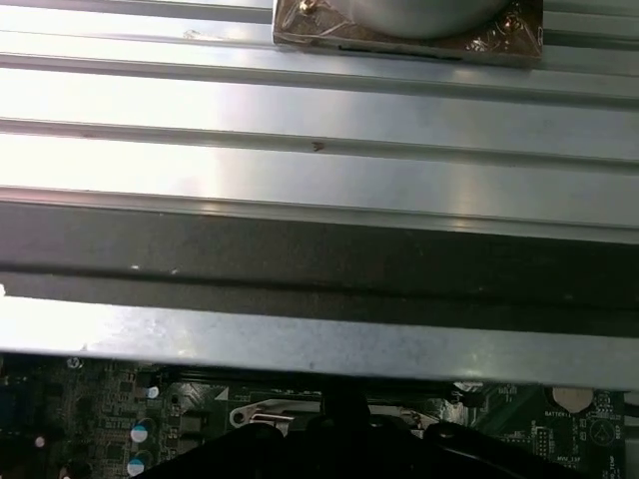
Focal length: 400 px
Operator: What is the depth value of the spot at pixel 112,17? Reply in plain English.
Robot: The distance between the lens and the spot at pixel 112,17 is 237 mm.
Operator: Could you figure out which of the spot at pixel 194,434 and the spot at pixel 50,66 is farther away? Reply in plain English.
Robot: Comparing the spot at pixel 194,434 with the spot at pixel 50,66, the object at greater depth is the spot at pixel 50,66.
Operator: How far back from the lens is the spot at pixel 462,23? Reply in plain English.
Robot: From the lens, the spot at pixel 462,23 is about 219 mm away.
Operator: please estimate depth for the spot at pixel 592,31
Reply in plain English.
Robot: Measured from the camera, the spot at pixel 592,31 is 243 mm away.
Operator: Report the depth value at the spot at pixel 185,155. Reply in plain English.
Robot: The image puts the spot at pixel 185,155 at a depth of 229 mm.
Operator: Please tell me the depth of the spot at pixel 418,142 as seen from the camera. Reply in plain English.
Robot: From the viewpoint of this photo, the spot at pixel 418,142 is 231 mm away.
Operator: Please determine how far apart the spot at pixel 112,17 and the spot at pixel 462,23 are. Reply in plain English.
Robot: The spot at pixel 462,23 lies at a distance from the spot at pixel 112,17 of about 207 mm.
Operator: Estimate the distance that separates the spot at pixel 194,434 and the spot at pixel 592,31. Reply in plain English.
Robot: Taking depth into account, the spot at pixel 194,434 and the spot at pixel 592,31 are 324 mm apart.
